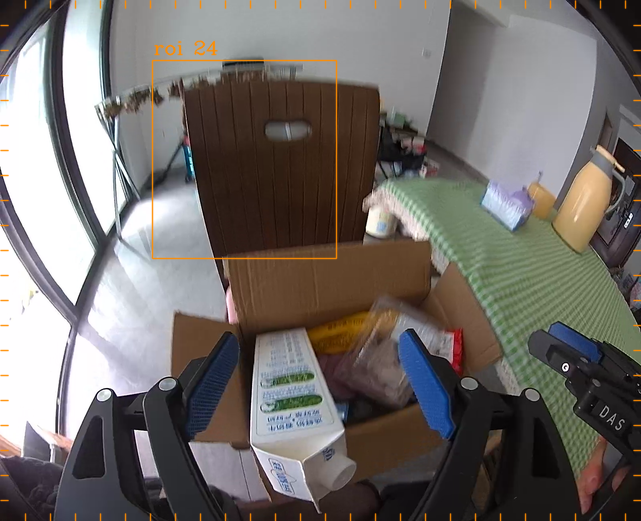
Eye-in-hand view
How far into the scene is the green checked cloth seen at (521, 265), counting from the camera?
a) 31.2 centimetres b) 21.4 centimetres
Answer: a
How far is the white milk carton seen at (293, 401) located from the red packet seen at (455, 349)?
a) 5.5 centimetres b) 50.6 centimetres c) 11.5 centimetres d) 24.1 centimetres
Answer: d
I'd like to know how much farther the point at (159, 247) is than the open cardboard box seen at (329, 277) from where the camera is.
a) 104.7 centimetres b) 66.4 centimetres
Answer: a
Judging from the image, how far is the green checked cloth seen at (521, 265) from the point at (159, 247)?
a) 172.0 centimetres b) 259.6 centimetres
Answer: a
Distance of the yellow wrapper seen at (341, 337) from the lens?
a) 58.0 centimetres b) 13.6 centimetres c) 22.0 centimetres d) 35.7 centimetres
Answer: d
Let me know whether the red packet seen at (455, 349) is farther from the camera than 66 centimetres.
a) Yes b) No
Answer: b
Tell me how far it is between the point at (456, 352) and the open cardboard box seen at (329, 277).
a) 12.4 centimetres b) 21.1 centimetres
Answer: b
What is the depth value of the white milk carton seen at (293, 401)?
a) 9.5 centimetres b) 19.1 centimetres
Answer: b
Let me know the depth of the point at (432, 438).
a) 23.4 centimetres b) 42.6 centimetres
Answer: a
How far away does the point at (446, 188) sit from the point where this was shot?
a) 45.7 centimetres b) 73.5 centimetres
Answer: a
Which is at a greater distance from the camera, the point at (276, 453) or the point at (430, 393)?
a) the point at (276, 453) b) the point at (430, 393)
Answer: a
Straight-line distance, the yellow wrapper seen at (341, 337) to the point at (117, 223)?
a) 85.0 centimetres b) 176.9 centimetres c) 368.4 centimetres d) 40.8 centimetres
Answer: b
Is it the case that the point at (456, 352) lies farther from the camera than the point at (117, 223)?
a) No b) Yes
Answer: a
